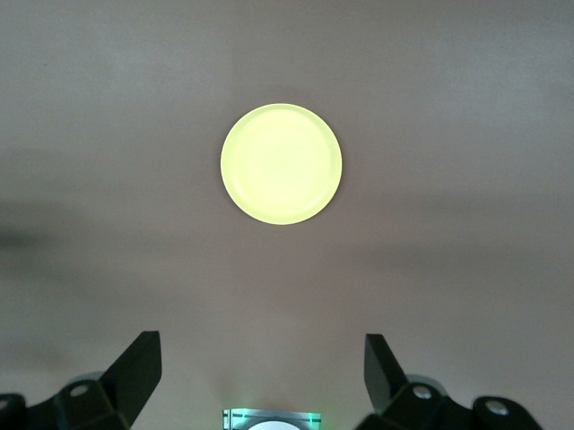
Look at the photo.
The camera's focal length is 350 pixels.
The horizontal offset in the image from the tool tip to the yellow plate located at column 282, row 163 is 0.3 centimetres to the right.
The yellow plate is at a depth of 53.8 centimetres.
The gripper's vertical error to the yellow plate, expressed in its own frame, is 9.7 centimetres up.
